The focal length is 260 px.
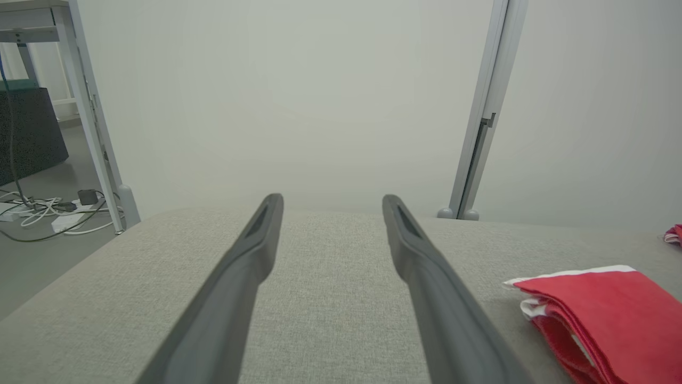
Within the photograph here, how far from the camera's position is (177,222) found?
0.422 metres

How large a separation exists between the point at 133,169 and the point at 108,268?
2.013ft

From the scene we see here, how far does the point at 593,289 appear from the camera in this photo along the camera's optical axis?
22.1 cm

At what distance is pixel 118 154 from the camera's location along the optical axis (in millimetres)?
777

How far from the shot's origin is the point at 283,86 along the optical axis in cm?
64.6

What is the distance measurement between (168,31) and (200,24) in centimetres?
8.6

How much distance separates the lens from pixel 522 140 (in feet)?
2.112

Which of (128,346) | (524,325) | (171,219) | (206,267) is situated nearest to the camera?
(128,346)

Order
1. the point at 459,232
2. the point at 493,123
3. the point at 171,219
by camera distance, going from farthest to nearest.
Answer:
the point at 493,123 > the point at 171,219 > the point at 459,232

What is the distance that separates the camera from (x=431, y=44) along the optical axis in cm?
57.9

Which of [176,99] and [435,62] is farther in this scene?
[176,99]

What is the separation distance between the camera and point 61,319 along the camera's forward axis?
0.238 m

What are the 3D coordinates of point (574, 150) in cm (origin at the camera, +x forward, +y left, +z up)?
(64.0, -58.6, 8.4)

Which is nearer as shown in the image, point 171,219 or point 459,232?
point 459,232

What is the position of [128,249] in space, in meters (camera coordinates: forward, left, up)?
(0.348, 0.287, -0.090)

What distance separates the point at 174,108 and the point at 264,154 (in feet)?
0.873

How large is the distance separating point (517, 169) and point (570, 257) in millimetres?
395

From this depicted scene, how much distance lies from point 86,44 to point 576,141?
1268 mm

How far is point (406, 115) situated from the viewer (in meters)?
0.645

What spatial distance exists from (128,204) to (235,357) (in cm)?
103.2

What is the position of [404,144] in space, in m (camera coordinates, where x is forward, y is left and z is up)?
(0.675, -0.166, 0.102)

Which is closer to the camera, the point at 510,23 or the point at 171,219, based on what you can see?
the point at 171,219

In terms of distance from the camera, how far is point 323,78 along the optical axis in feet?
2.066
